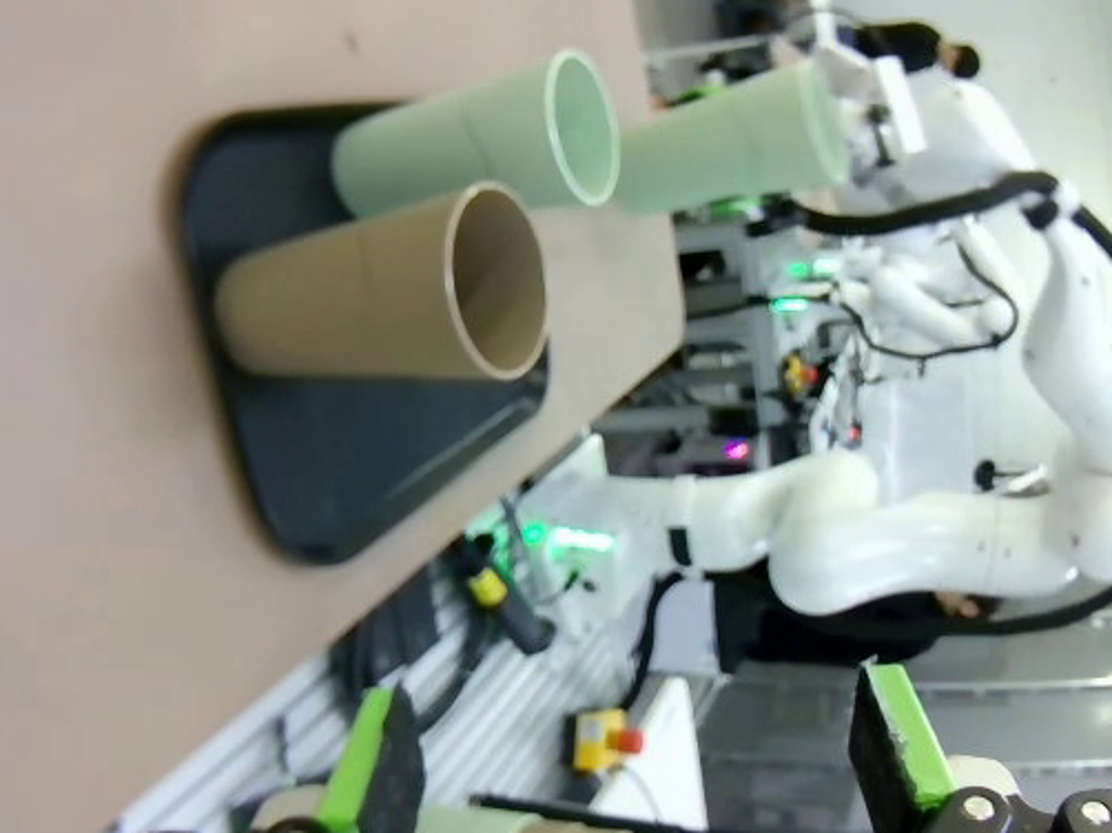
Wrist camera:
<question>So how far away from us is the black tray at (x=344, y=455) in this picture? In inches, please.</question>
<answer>approx. 18.9 inches</answer>
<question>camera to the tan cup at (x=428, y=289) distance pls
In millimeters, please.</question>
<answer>approx. 314 millimeters</answer>
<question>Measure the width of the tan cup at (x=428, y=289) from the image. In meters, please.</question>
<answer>approx. 0.071 meters</answer>
